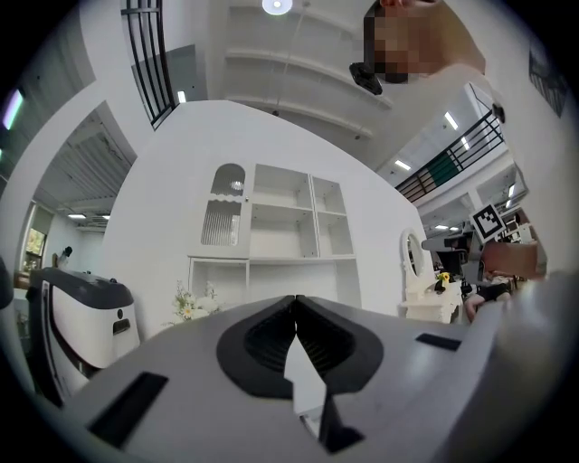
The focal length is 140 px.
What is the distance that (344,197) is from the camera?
3.439 feet

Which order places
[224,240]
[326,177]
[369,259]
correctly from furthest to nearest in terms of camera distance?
[369,259] → [326,177] → [224,240]

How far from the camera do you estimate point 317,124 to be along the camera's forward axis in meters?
4.045

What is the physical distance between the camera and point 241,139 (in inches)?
49.52

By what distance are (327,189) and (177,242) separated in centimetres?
124.8

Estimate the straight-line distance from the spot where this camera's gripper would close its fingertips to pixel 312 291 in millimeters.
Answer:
964

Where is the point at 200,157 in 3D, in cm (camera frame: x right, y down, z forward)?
(-86.6, -68.7, 106.0)

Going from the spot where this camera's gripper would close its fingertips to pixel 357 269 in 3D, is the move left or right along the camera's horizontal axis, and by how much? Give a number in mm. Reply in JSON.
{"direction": "right", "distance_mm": 440}

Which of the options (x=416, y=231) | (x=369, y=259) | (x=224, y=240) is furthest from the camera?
(x=416, y=231)

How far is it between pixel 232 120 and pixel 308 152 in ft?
3.466

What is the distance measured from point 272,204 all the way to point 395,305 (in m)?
1.538

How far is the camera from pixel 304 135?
5.247 feet

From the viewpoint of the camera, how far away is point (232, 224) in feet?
2.213

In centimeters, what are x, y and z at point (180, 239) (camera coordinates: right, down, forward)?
(-77.5, 6.2, 79.4)

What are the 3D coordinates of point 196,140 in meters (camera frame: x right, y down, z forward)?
(-1.018, -0.961, 1.128)

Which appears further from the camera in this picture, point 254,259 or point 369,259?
point 369,259

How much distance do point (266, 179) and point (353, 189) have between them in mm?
984

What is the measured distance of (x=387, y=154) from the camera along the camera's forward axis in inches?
152.58

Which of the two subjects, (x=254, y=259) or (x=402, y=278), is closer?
(x=254, y=259)

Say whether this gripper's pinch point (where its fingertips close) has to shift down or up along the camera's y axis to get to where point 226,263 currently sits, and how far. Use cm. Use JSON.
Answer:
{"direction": "down", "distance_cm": 11.7}

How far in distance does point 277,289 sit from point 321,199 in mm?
885

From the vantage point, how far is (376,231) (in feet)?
4.339

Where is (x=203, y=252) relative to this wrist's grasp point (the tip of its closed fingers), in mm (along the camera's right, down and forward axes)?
(-433, 54, 472)

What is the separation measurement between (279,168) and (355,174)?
1.141m

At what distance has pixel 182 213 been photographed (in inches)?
33.69

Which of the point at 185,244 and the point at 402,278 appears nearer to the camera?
the point at 185,244

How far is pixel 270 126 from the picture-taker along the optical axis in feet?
4.885
